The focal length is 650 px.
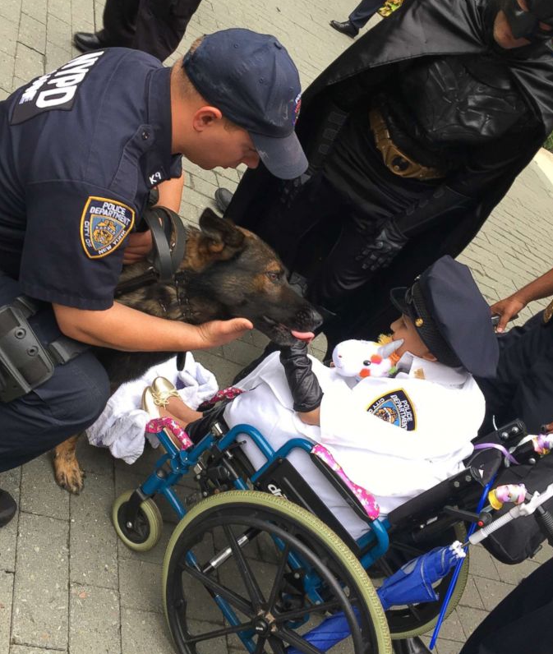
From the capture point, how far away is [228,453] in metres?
2.45

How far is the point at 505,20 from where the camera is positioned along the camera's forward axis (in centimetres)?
290

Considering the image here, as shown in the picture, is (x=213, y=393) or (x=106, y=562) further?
(x=213, y=393)

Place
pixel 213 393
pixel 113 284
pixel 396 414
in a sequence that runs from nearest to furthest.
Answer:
pixel 113 284
pixel 396 414
pixel 213 393

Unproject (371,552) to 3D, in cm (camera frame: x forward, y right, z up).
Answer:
(229, 34, -80)

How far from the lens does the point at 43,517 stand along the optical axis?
263 centimetres

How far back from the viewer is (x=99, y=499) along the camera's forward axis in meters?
2.87

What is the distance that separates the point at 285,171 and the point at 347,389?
812 mm

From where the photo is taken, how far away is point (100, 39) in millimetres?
5459

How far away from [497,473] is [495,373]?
37 cm

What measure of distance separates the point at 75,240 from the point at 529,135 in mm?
2338

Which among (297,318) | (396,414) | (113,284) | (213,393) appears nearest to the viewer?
(113,284)

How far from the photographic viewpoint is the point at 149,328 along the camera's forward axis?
6.83 feet

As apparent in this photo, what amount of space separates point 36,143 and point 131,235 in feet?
1.67

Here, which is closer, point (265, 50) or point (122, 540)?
point (265, 50)

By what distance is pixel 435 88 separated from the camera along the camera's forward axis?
305 cm

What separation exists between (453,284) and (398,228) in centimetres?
109

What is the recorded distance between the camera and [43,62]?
16.8 feet

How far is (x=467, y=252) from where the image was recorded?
26.1 ft

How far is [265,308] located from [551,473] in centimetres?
123

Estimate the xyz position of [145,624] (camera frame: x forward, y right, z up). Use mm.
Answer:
(2528, -520, -1186)

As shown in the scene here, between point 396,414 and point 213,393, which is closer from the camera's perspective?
point 396,414

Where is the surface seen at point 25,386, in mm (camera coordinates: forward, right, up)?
(2040, -803, -190)
